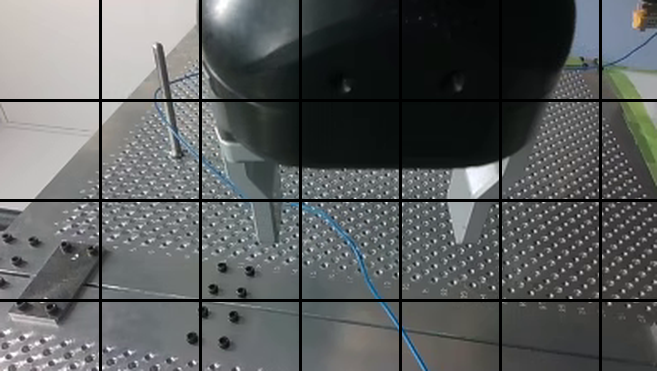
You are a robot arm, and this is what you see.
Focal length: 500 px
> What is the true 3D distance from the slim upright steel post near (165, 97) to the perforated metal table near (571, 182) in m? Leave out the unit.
0.549
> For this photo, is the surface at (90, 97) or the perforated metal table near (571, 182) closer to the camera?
perforated metal table near (571, 182)
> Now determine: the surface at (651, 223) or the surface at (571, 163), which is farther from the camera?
surface at (571, 163)
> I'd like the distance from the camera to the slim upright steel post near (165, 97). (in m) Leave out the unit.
0.644
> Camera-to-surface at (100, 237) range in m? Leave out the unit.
0.569
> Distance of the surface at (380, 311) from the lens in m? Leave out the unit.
0.503
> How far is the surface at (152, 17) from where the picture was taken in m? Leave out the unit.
1.597
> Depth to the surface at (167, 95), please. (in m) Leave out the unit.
0.643
